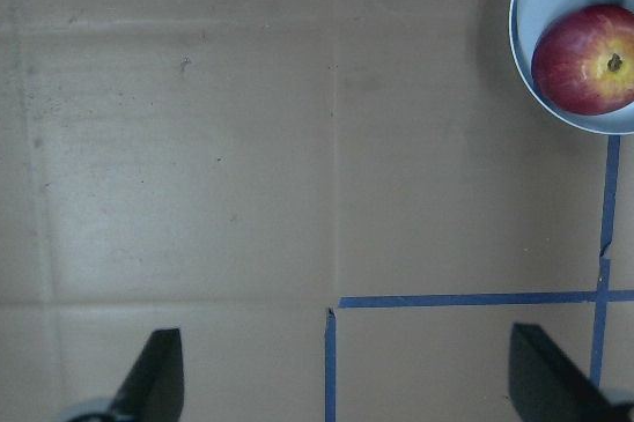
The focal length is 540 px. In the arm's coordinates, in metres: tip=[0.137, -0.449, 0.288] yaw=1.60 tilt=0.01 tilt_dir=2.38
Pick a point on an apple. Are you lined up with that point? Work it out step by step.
Apple: pixel (595, 59)
Going straight down, the gripper lands at: (317, 183)
Gap right in the image: about 0.189 m
Gap up in the image: about 0.095 m
Image right, in the arm's axes = (cos(yaw), sin(yaw)) = (cos(1.60), sin(1.60)) = (-0.029, 1.000)
Image up, in the arm's axes = (-sin(yaw), cos(yaw)) = (-1.000, -0.029)
Move = gap right * image right + gap up * image up = 0.189 * (-0.029, 1.000) + 0.095 * (-1.000, -0.029) = (-0.100, 0.186) m
Goal = tip + move = (0.137, -0.449) + (-0.100, 0.186) = (0.037, -0.263) m
Distance to move = sqrt((-0.100)^2 + 0.186^2) = 0.211 m
Lined up (within 0.02 m)? 0.211 >= 0.02, so no
